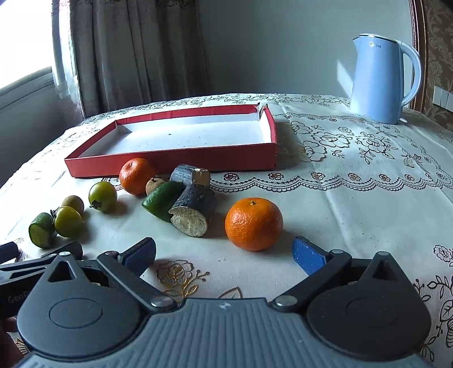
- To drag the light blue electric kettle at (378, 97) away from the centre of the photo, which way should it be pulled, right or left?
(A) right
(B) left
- A
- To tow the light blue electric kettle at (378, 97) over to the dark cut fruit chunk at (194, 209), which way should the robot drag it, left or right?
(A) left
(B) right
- A
